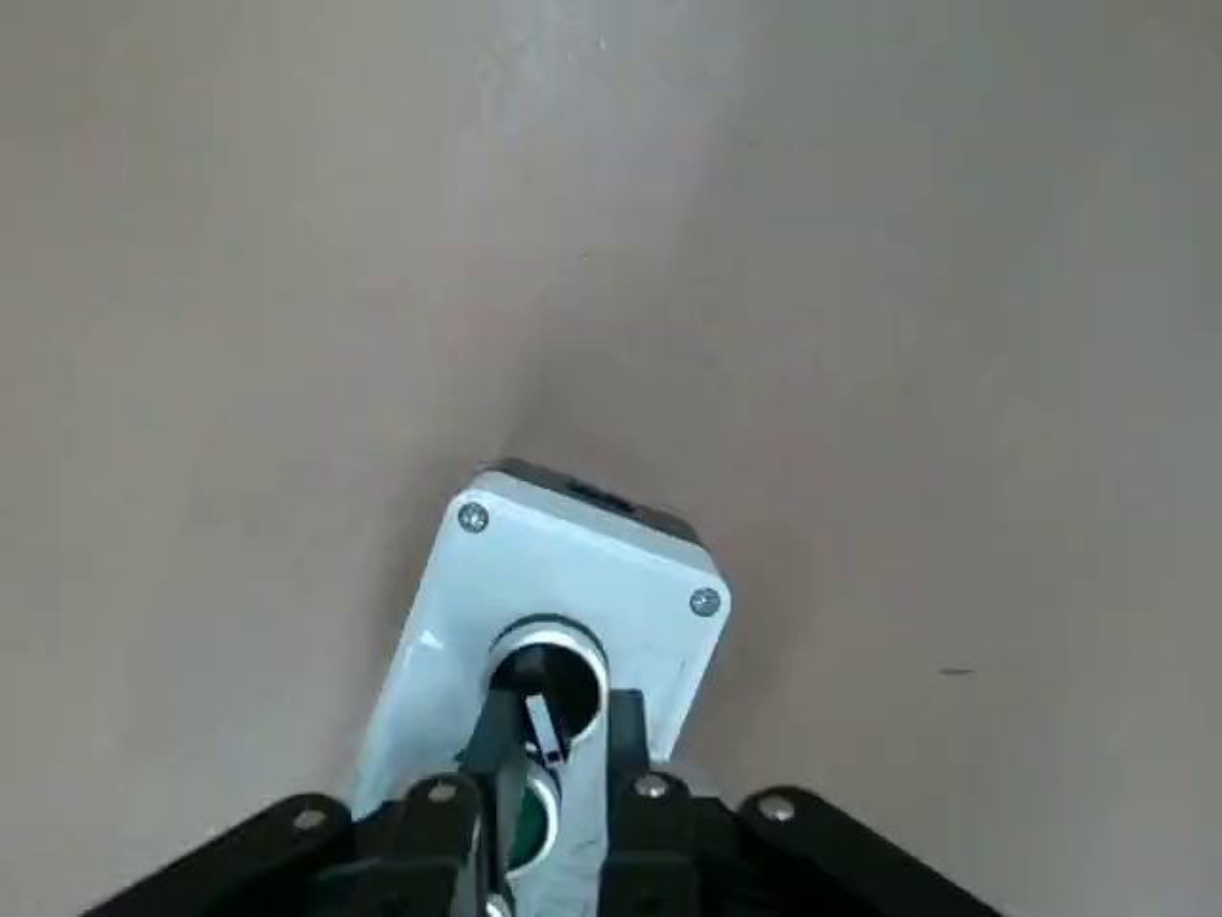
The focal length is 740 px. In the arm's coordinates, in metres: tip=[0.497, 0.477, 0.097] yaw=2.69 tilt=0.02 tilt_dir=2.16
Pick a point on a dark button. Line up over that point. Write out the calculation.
Dark button: at (547, 648)
Where the gripper would land: (574, 706)
Offset right in the image ~ -0.005 m
Offset up in the image ~ 0.013 m
Image right, in the arm's axes = (cos(yaw), sin(yaw)) = (cos(2.69), sin(2.69)) = (-0.900, 0.436)
Image up, in the arm's axes = (-sin(yaw), cos(yaw)) = (-0.436, -0.900)
Move = offset right * image right + offset up * image up = -0.005 * (-0.900, 0.436) + 0.013 * (-0.436, -0.900) = (-0.001, -0.014) m
Target = tip + move = (0.497, 0.477) + (-0.001, -0.014) = (0.496, 0.463) m
Length of the move = sqrt((-0.001)**2 + (-0.014)**2) = 0.014 m
Already lined up (within 0.02 m)? 0.014 < 0.02, so yes
